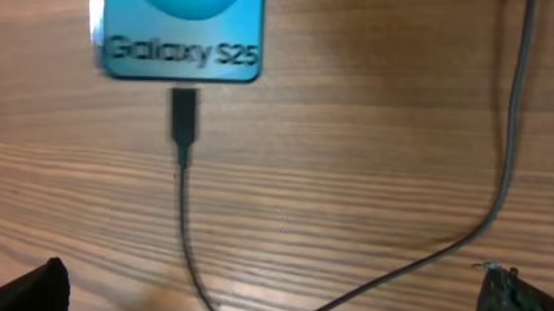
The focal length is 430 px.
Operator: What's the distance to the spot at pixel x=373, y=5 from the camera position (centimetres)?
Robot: 27.6 cm
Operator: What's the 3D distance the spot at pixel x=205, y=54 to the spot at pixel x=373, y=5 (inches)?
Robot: 5.9 in
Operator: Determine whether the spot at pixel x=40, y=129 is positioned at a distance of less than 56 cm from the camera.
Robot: yes
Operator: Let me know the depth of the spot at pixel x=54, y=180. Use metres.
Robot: 0.408 m
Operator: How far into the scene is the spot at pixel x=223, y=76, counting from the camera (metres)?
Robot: 0.178 m
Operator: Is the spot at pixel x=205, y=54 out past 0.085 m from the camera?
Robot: yes
